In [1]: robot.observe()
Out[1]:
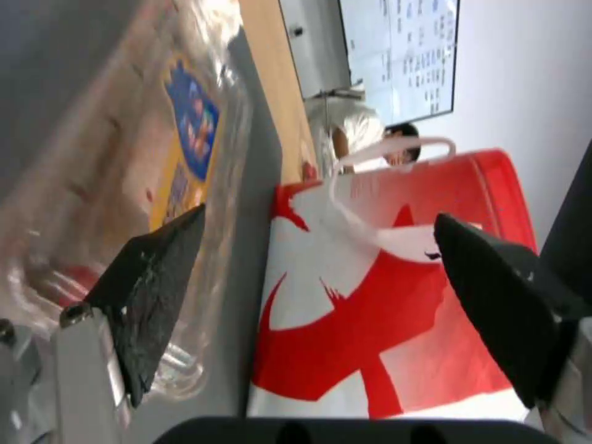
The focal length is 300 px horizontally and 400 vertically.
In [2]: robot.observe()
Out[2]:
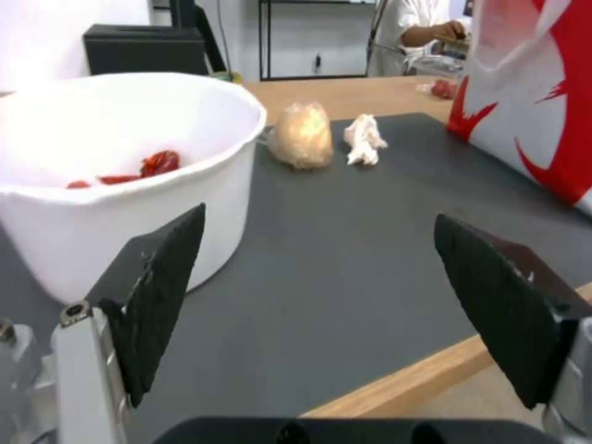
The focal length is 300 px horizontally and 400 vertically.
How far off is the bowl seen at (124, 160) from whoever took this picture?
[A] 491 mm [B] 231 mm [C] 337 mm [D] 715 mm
[C] 337 mm
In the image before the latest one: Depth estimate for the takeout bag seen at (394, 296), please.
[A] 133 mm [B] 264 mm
[B] 264 mm
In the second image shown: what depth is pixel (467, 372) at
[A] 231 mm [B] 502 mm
[A] 231 mm
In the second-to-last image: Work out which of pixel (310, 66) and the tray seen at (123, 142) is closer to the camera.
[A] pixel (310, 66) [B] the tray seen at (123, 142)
[B] the tray seen at (123, 142)
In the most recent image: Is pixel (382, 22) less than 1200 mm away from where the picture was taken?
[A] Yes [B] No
[B] No
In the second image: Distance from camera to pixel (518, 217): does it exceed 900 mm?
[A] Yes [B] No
[B] No
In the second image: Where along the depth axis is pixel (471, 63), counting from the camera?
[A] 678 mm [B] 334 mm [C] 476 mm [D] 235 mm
[C] 476 mm
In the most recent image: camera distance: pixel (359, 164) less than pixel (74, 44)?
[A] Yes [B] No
[A] Yes
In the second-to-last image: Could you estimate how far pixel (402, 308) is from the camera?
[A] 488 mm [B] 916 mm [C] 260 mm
[C] 260 mm
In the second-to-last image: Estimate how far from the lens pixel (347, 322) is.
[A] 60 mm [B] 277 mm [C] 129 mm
[B] 277 mm
